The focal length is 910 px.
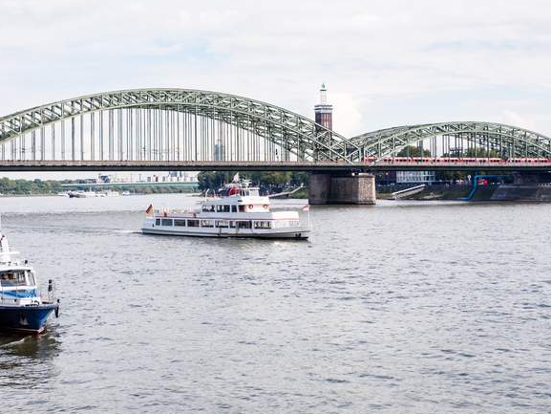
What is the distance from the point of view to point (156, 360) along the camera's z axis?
35.4 m

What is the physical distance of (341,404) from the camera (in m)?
29.9

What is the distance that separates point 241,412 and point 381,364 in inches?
315

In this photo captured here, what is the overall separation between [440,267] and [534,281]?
9.75 meters

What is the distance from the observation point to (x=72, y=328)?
4137 centimetres

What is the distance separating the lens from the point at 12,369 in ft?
110

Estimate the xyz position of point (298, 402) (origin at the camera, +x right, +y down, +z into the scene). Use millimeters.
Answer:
(759, 6470, 30217)

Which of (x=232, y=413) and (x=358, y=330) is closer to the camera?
(x=232, y=413)

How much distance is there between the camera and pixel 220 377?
3305 centimetres

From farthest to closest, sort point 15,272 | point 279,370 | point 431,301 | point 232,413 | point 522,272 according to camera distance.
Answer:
point 522,272
point 431,301
point 15,272
point 279,370
point 232,413

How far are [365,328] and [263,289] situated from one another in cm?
1390

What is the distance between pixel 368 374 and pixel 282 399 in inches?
177

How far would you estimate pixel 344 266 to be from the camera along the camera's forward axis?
67.3 metres

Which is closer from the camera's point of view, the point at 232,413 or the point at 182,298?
the point at 232,413

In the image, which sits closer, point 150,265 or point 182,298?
point 182,298

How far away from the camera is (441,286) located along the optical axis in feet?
183

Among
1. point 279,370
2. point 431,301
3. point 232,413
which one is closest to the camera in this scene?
point 232,413

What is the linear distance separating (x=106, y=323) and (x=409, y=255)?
3746cm

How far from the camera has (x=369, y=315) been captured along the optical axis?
45338mm

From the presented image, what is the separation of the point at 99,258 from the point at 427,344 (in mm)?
39931

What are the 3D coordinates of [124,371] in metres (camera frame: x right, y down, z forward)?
(-5.63, 6.13, 33.74)

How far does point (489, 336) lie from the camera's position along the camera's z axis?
40085mm

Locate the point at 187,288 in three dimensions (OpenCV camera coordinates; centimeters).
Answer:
(-533, 493, 5498)
